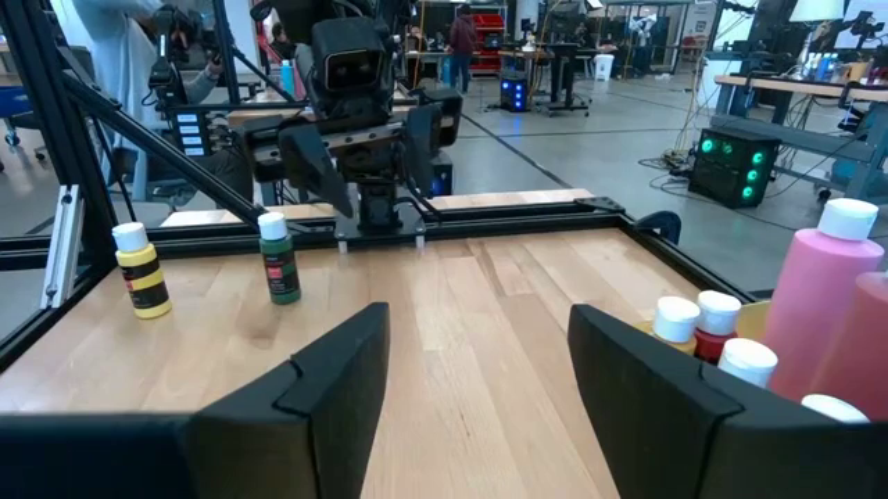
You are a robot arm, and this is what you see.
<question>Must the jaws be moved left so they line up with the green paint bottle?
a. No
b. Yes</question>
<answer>b</answer>
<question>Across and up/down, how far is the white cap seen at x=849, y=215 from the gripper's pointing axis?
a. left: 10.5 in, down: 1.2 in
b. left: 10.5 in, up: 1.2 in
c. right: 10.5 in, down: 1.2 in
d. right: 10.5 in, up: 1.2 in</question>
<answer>c</answer>
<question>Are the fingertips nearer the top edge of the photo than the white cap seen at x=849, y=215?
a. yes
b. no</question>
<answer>b</answer>
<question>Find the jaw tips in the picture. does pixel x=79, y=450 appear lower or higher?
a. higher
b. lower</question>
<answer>b</answer>
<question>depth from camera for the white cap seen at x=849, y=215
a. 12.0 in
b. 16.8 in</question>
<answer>a</answer>
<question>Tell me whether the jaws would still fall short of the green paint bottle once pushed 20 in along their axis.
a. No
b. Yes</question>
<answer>a</answer>
